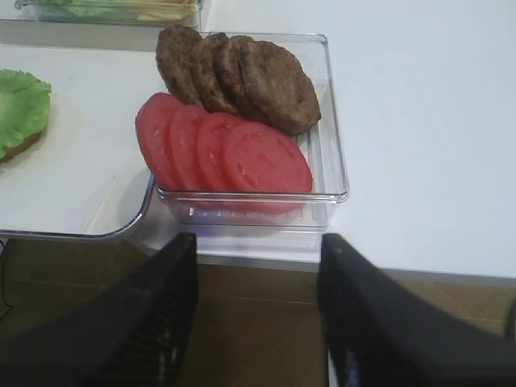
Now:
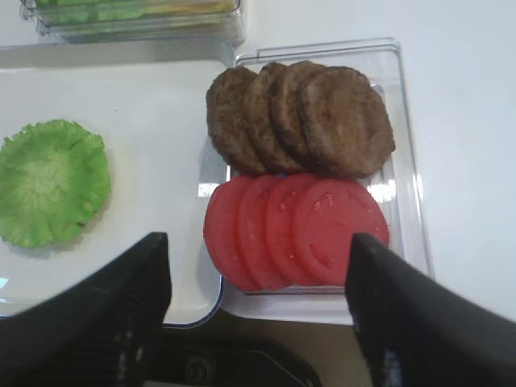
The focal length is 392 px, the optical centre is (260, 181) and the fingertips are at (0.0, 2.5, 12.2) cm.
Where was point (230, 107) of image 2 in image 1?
[179, 47]
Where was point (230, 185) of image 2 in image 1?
[168, 99]
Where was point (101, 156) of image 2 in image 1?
[46, 98]
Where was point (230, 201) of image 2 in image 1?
[165, 108]
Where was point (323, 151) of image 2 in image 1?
[258, 89]
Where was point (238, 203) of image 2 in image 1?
[173, 112]
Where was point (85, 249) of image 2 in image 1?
[2, 181]
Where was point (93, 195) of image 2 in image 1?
[27, 126]
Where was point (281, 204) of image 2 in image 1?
[214, 130]
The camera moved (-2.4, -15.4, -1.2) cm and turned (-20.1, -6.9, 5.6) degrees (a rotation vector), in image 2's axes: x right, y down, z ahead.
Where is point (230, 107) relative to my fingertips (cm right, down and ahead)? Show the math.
Same point in image 1: (179, 47)
Lens distortion: small
Corrected for the turn = (179, 47) rotated by (20.1, 6.9, -5.6) degrees = (193, -122)
Parallax in y = -122 − 107 = -229 px
Pixels from centre = -122 − 181 = -303 px
Depth = (focal length × move down − pixels from centre × move ahead) / parallax = (392 × (-15.4) − (-303) × (-1.2)) / (-229) = (-6036.8 − 363.6) / (-229) = -6400.4 / (-229) = 27.9 cm
Right of the camera = (x − centre x) × depth / focal length = (230 − 260) × 27.9 / 392 = -2.1 cm
Down from the camera = (y − centre y) × depth / focal length = (107 − 181) × 27.9 / 392 = -5.3 cm
Offset = (right, down, depth) − fingertips = (-2.1, -5.3, 27.9) − (0.0, 2.5, 12.2) = (-2.1, -7.8, 15.7) cm
Between the fingers? no
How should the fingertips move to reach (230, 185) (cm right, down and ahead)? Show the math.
Same point in image 1: (168, 99)
Lens distortion: small
Corrected for the turn = (168, 99) rotated by (20.1, 6.9, -5.6) degrees = (192, -50)
Parallax in y = -50 − 185 = -235 px
Pixels from centre = -50 − 181 = -231 px
Depth = (focal length × move down − pixels from centre × move ahead) / parallax = (392 × (-15.4) − (-231) × (-1.2)) / (-235) = (-6036.8 − 277.2) / (-235) = -6314 / (-235) = 26.9 cm
Right of the camera = (x − centre x) × depth / focal length = (230 − 260) × 26.9 / 392 = -2.1 cm
Down from the camera = (y − centre y) × depth / focal length = (185 − 181) × 26.9 / 392 = 0.3 cm
Offset = (right, down, depth) − fingertips = (-2.1, 0.3, 26.9) − (0.0, 2.5, 12.2) = (-2.1, -2.2, 14.7) cm
Between the fingers? no
